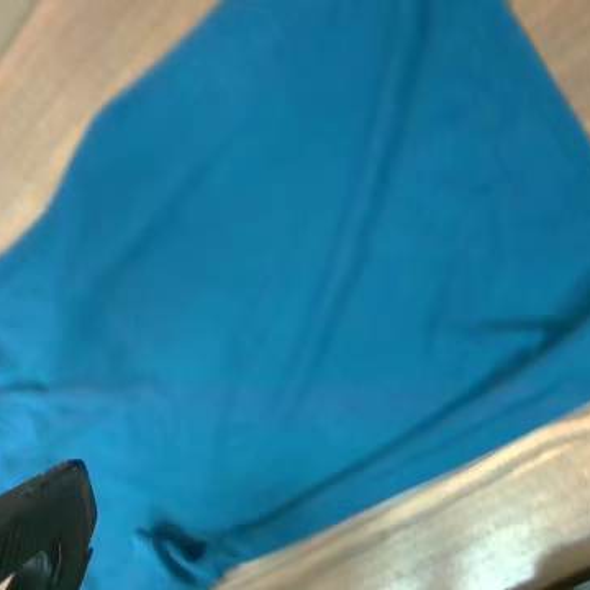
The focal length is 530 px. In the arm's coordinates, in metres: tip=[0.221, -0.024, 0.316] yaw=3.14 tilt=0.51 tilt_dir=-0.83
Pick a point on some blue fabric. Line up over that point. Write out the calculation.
Blue fabric: pixel (336, 276)
Where the gripper would land: (515, 317)
Error right in the picture ≈ -0.147 m
Error up in the picture ≈ 0.029 m
Picture right, in the arm's axes = (cos(yaw), sin(yaw)) = (cos(3.14), sin(3.14)) = (-1.000, 0.002)
Picture up, in the arm's axes = (-sin(yaw), cos(yaw)) = (-0.002, -1.000)
Move = error right * picture right + error up * picture up = -0.147 * (-1.000, 0.002) + 0.029 * (-0.002, -1.000) = (0.147, -0.029) m
New position = tip + move = (0.221, -0.024) + (0.147, -0.029) = (0.368, -0.053) m
Length of the move = sqrt(0.147^2 + (-0.029)^2) = 0.150 m
Already lined up (within 0.02 m)? 0.150 >= 0.02, so no
